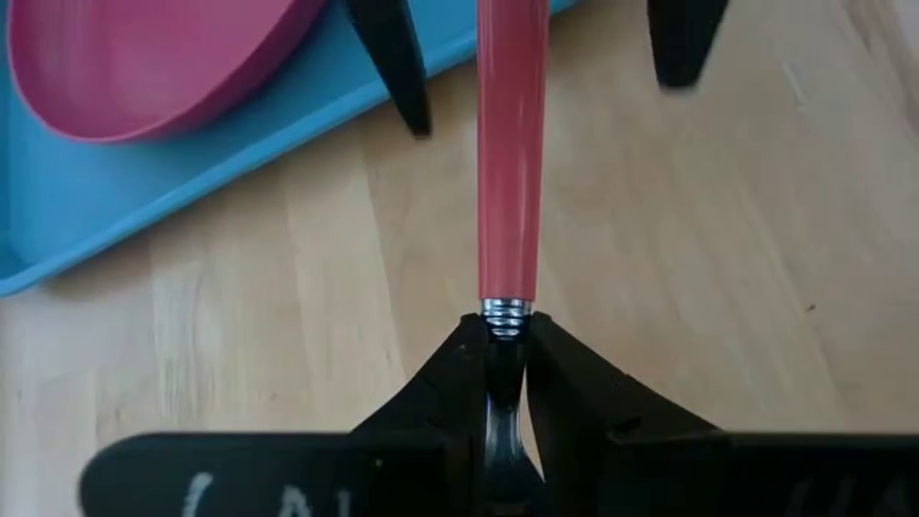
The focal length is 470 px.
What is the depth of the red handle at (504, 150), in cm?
10.6
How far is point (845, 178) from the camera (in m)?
0.15
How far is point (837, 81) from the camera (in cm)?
15.4
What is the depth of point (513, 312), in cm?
10.3
